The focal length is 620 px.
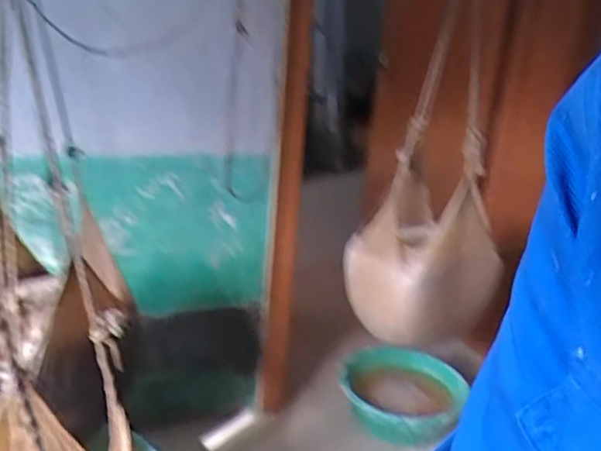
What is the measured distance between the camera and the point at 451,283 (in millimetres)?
1689

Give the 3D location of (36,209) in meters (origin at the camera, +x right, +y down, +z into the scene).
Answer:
(-0.651, -0.039, 1.529)

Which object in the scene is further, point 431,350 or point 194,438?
point 431,350

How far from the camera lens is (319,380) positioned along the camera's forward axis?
210.8 centimetres

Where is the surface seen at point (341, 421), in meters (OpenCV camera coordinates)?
(0.133, 0.626, 1.983)

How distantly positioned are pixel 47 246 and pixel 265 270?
2.125 ft

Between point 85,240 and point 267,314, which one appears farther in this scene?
point 267,314

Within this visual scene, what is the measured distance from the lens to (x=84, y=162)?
4.315 feet

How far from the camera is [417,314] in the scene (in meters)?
1.636

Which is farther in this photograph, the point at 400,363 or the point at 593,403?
the point at 400,363

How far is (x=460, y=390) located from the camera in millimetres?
1877

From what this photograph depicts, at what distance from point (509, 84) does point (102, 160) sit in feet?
5.004

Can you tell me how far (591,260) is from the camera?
211 mm

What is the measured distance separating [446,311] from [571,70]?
1.201m

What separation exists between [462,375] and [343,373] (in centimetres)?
39.3

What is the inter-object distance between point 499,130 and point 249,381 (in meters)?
1.262

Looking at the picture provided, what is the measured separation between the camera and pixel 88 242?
3.977 ft

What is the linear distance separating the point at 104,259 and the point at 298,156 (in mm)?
822

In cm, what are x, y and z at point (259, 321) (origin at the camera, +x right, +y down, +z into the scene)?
(-13.2, 30.4, 196.8)

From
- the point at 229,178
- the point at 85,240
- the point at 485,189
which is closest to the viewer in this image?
the point at 85,240

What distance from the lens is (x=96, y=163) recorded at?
1390 millimetres

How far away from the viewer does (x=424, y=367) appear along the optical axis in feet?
6.631

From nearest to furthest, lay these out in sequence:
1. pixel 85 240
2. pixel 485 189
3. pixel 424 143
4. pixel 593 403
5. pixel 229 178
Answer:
pixel 593 403
pixel 85 240
pixel 229 178
pixel 424 143
pixel 485 189
